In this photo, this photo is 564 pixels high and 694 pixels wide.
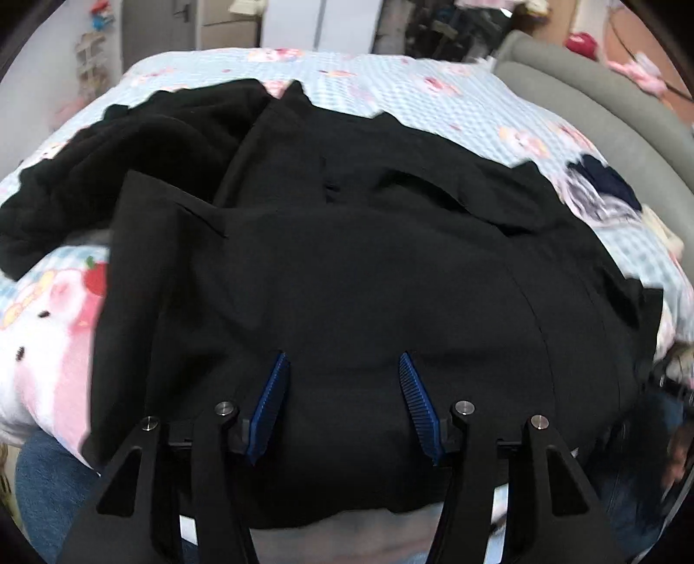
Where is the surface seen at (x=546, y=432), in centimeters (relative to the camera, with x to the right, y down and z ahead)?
(6.3, 4.4, 5.6)

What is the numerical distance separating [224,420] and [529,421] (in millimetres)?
95

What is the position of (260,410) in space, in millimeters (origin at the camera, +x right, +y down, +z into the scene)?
(-26, 39, 78)

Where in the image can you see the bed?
[434,87]

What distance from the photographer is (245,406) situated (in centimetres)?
7.8

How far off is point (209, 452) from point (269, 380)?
4.0 cm

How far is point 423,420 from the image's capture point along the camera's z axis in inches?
3.21

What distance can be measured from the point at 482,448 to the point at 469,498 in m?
0.017

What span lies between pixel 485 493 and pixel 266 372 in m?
0.085

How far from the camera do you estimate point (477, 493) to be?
0.139ft

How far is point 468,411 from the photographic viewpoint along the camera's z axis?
0.071m

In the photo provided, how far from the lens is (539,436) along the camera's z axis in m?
0.055

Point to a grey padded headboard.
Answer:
[586,109]

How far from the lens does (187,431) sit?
6.5cm

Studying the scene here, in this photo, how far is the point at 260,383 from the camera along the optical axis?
9.1cm

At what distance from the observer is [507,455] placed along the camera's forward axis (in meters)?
0.062
